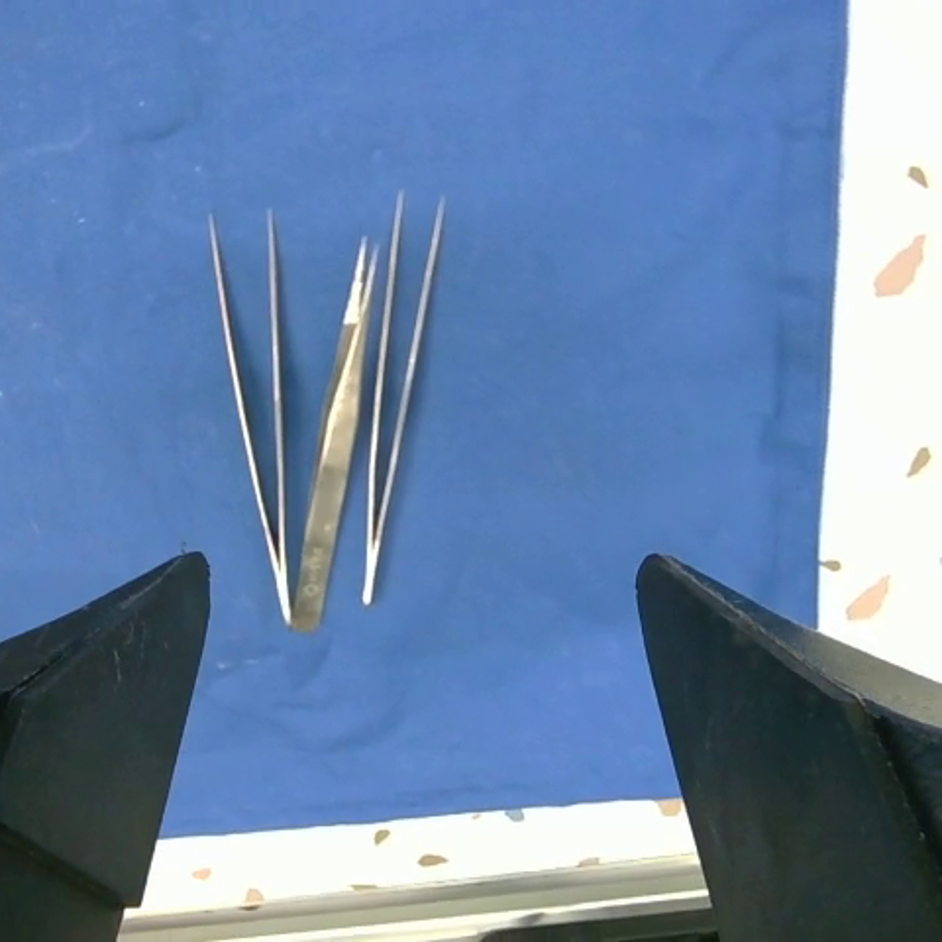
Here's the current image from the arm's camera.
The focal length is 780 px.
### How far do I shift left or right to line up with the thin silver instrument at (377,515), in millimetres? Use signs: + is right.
-16

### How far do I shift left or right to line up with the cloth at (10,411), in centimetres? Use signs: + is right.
-13.0

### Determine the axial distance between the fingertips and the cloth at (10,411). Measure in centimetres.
8.9

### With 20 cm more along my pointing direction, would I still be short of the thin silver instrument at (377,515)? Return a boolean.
false

